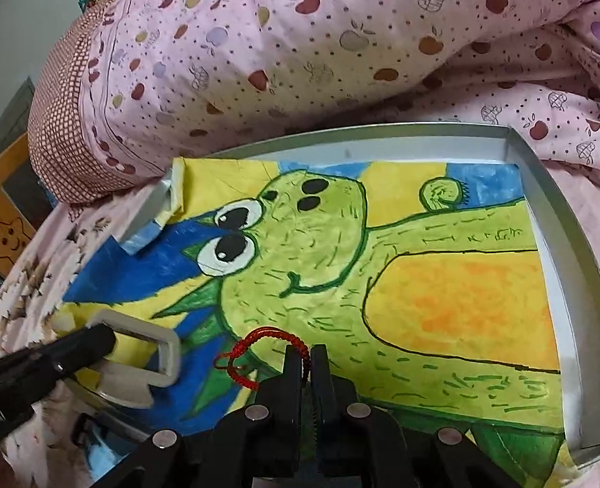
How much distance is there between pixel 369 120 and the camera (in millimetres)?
265

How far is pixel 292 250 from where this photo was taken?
0.682 feet

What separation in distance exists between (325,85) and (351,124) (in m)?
0.062

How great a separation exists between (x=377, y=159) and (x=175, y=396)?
0.786 ft

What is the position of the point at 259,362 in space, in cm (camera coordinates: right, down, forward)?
(-2.3, 6.6, 15.7)

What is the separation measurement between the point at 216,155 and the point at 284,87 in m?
0.105

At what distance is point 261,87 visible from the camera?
0.218m

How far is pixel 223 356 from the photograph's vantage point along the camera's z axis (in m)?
0.165

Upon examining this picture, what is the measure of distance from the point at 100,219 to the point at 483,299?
481 mm

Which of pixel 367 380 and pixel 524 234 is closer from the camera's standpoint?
pixel 367 380

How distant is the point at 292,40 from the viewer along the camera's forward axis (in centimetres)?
17.8

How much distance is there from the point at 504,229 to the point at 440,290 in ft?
0.233

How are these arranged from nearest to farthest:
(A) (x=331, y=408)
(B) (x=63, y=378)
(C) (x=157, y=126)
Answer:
(A) (x=331, y=408) → (B) (x=63, y=378) → (C) (x=157, y=126)

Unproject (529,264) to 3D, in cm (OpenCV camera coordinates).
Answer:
(14.3, 0.8, 14.3)

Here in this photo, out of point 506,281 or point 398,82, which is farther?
point 398,82

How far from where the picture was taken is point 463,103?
0.225m

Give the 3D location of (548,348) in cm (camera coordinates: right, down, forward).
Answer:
(13.3, 5.1, 10.7)

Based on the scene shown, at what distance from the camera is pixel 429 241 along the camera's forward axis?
0.179 m

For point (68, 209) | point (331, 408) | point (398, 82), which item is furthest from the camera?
point (68, 209)

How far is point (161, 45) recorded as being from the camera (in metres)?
0.218

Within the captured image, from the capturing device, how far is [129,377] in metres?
0.140

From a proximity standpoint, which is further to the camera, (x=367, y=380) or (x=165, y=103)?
(x=165, y=103)

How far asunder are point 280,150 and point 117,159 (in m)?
0.215
